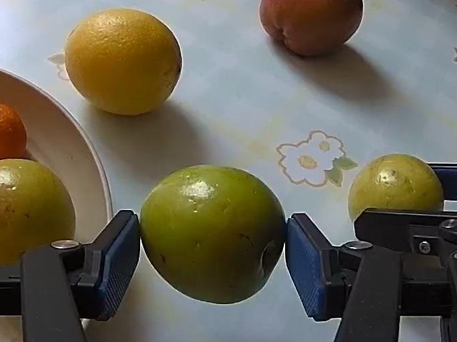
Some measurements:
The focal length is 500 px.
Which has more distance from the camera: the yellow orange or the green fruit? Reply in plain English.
The yellow orange, it's more distant.
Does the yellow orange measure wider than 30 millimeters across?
Yes.
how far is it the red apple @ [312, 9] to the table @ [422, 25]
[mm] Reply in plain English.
Somewhere around 155 millimeters.
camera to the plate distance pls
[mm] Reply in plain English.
It's about 224 millimeters away.
